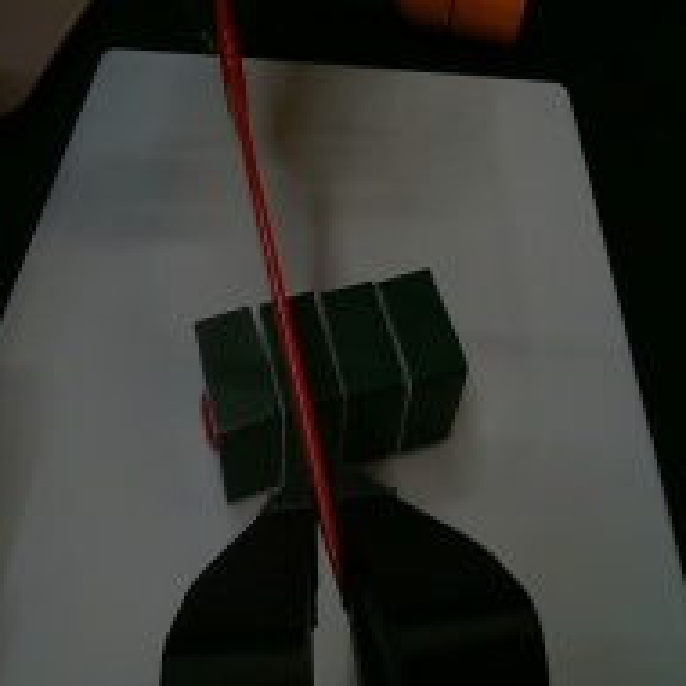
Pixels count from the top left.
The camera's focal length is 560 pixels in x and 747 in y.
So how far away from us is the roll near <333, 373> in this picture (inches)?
Approximately 6.7 inches

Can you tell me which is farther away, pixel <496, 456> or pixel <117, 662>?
Pixel <496, 456>

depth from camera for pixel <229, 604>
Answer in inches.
Approximately 3.0 inches

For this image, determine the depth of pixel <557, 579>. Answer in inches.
Approximately 7.1 inches

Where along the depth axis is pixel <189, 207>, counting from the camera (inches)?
Approximately 10.3 inches

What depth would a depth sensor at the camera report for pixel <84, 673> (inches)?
Approximately 6.3 inches

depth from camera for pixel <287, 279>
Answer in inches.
Approximately 9.4 inches

